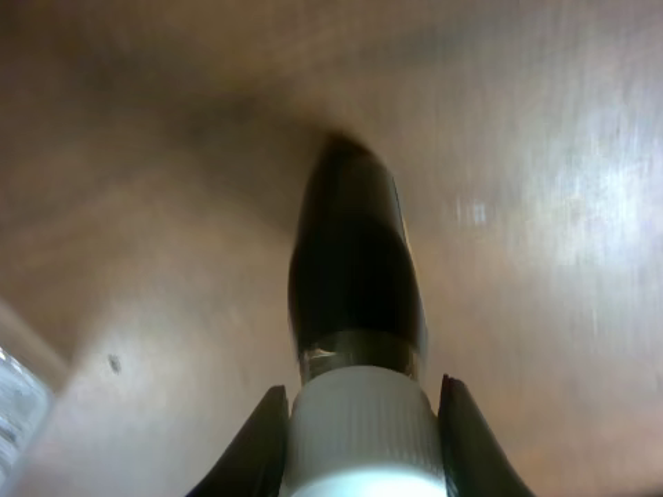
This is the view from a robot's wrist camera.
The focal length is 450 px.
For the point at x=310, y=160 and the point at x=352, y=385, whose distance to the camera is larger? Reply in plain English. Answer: Of the point at x=310, y=160 and the point at x=352, y=385, the camera is farther from the point at x=310, y=160.
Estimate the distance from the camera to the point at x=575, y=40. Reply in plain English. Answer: The point at x=575, y=40 is at a depth of 136 millimeters.
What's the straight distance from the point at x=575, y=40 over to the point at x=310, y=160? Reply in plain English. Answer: distance from the point at x=575, y=40 to the point at x=310, y=160 is roughly 92 millimeters
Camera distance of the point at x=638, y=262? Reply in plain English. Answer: The point at x=638, y=262 sits 182 millimeters from the camera.
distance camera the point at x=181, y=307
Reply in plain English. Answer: The point at x=181, y=307 has a depth from the camera of 195 millimeters.
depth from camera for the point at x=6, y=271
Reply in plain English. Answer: The point at x=6, y=271 lies at roughly 185 millimeters from the camera.
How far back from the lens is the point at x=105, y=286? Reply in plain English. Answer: From the lens, the point at x=105, y=286 is about 189 millimeters away.
